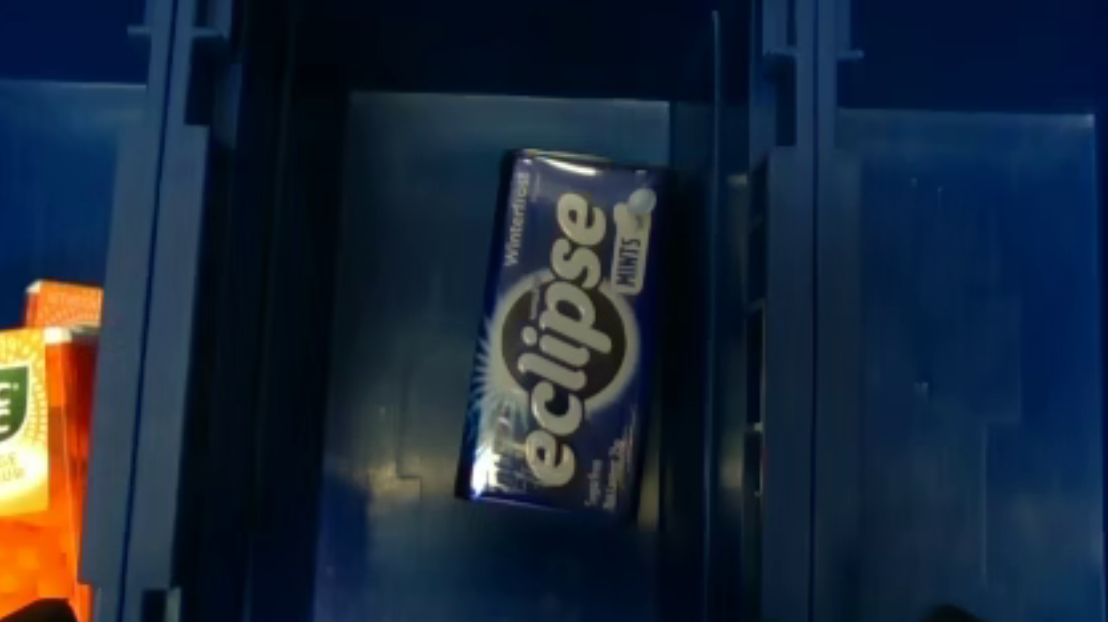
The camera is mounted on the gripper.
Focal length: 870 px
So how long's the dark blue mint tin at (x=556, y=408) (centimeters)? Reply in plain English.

At full length, the dark blue mint tin at (x=556, y=408) measures close to 7.5 cm.

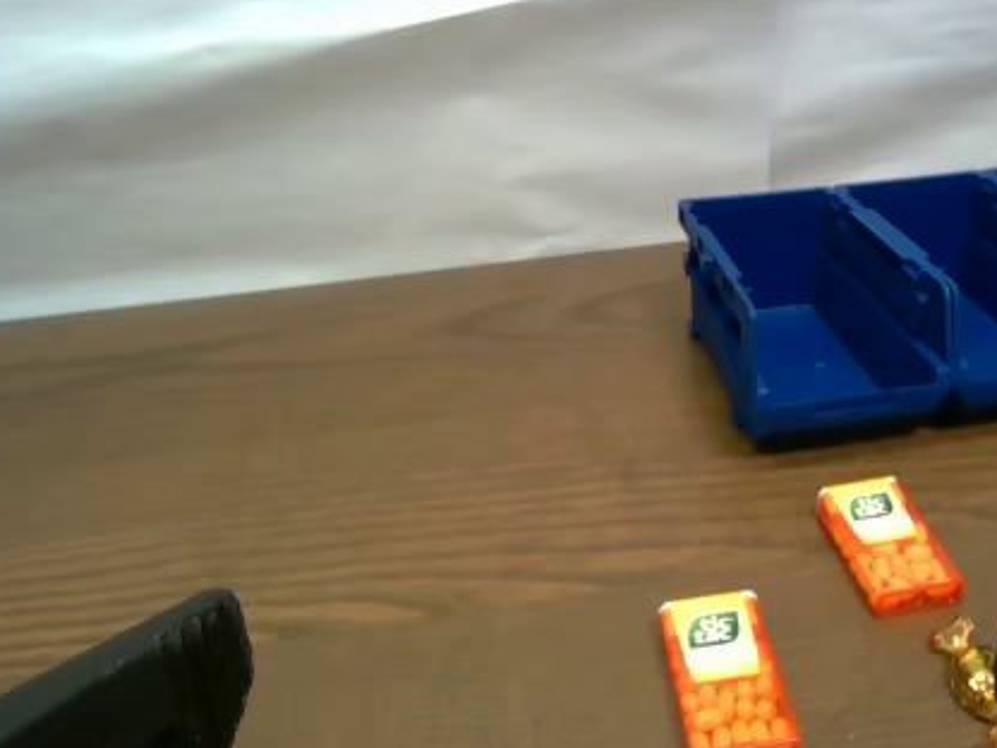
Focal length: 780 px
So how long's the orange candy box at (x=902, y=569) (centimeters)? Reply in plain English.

At full length, the orange candy box at (x=902, y=569) measures close to 6.3 cm.

